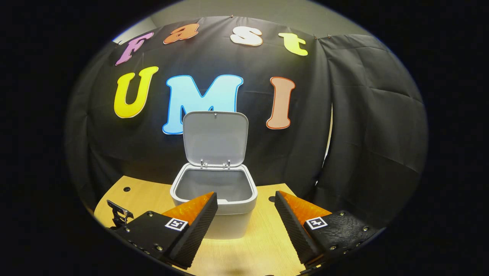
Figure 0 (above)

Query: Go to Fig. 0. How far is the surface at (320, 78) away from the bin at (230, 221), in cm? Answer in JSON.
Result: {"answer_cm": 87.5}
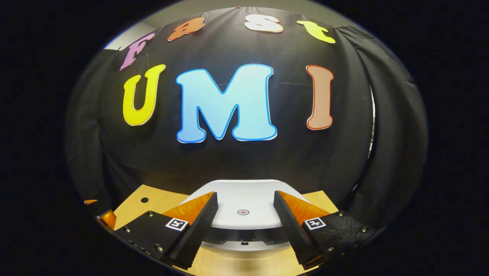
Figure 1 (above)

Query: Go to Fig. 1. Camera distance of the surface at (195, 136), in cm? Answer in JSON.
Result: {"answer_cm": 39.4}
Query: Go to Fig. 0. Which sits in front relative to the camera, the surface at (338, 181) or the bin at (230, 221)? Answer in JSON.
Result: {"answer": "bin at (230, 221)"}
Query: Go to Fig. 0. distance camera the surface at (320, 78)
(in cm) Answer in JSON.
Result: {"answer_cm": 54.6}
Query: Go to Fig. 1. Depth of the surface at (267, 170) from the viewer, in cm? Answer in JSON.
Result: {"answer_cm": 46.4}
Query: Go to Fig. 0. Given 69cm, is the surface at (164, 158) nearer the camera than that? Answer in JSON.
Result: {"answer": true}
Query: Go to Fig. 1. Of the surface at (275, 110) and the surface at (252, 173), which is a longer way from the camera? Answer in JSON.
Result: {"answer": "surface at (252, 173)"}
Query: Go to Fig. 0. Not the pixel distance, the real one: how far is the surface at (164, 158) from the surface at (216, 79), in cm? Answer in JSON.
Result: {"answer_cm": 48.1}
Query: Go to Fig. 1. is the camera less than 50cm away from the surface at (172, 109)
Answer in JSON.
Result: {"answer": true}
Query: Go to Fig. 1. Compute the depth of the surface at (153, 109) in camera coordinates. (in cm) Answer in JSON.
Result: {"answer_cm": 36.1}
